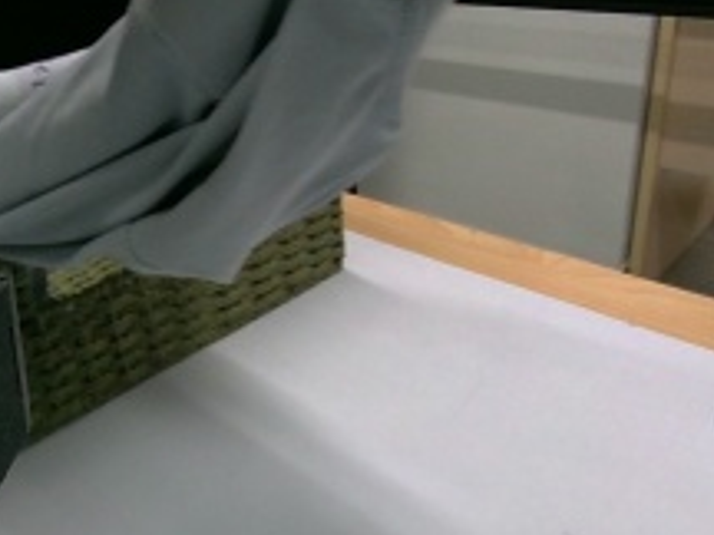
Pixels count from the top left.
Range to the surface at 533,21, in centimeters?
Around 144.5 centimeters.
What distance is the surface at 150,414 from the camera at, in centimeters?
Around 39.3 centimeters.
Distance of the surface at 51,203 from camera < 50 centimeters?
yes
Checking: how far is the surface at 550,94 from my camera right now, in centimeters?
I'd say 148.8 centimeters.
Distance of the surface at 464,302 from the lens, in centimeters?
Roughly 48.3 centimeters.
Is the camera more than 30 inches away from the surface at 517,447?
no
